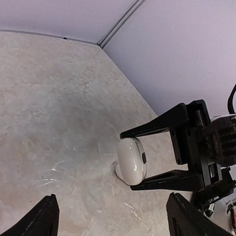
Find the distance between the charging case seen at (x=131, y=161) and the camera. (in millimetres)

Approx. 176 mm.

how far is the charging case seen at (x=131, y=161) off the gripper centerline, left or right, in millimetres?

Right 22 mm.

